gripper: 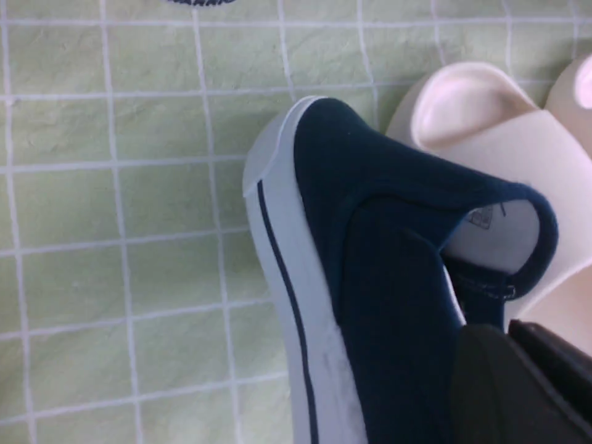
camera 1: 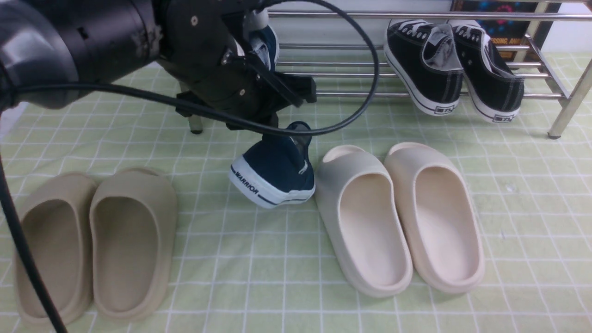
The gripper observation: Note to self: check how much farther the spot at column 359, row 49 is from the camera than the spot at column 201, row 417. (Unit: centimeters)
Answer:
approximately 5.2 centimetres
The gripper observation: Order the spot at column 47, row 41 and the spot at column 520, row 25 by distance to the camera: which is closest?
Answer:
the spot at column 47, row 41
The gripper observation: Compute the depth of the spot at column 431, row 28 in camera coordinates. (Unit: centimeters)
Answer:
approximately 34.2 centimetres
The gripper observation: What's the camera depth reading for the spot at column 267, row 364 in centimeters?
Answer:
approximately 28.8 centimetres
